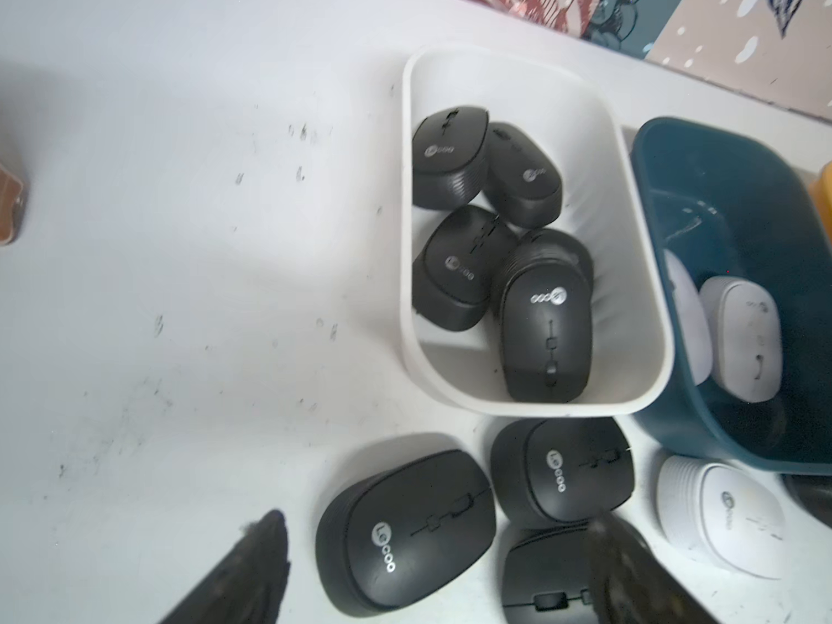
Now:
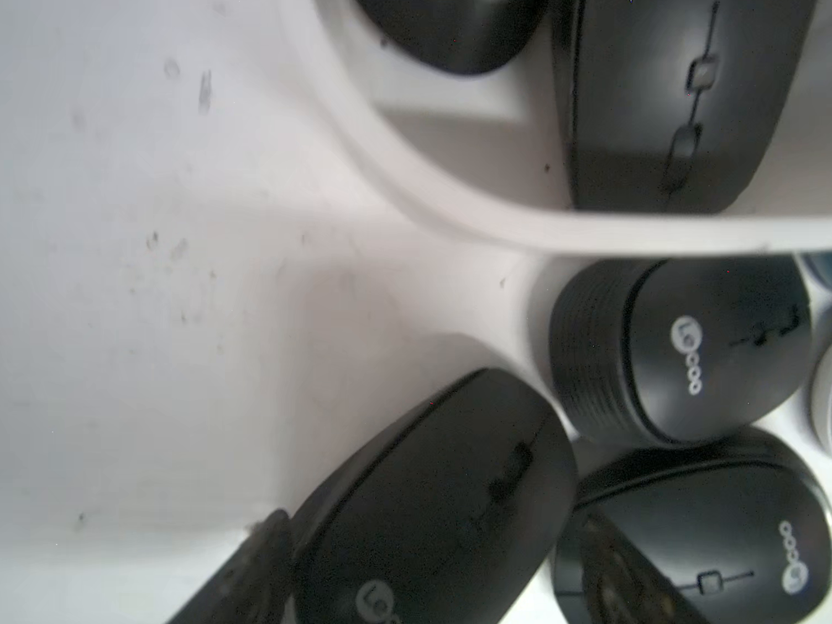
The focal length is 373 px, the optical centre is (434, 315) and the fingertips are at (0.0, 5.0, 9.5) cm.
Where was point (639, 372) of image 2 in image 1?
[534, 479]
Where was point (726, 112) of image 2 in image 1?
[565, 356]
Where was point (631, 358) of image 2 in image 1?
[528, 471]
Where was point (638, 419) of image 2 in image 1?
[535, 506]
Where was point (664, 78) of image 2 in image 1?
[537, 343]
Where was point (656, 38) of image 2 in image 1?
[532, 329]
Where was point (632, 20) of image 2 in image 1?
[522, 323]
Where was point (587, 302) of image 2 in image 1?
[508, 441]
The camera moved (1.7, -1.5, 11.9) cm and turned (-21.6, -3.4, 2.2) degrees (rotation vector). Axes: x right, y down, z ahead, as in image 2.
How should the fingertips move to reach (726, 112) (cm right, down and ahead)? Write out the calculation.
Same point in image 1: (565, 356)
Lens distortion: small
Corrected for the turn = (565, 356) rotated by (21.6, 3.4, -2.2) degrees = (594, 206)
Parallax in x = 594 − 726 = -132 px
Pixels from centre = 594 − 434 = 160 px
Depth = (focal length × move right − pixels from centre × move ahead) / parallax = (373 × 1.7 − 160 × 11.9) / (-132) = (634.1 − 1904) / (-132) = -1269.9 / (-132) = 9.6 cm
Right of the camera ≈ 7.6 cm
Down from the camera ≈ -4.9 cm
Offset = (right, down, depth) − fingertips = (7.6, -4.9, 9.6) − (0.0, 5.0, 9.5) = (7.6, -9.9, 0.1) cm
Between the fingers? no
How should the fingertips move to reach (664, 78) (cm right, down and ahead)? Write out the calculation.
Same point in image 1: (537, 343)
Lens distortion: small, but non-square pixels can throw off triangulation
Depth by eye ≈ 9.0 cm
Right of the camera ≈ 5.6 cm
Down from the camera ≈ -5.4 cm
Offset = (right, down, depth) − fingertips = (5.6, -5.4, 9.0) − (0.0, 5.0, 9.5) = (5.6, -10.4, -0.5) cm
Between the fingers? no
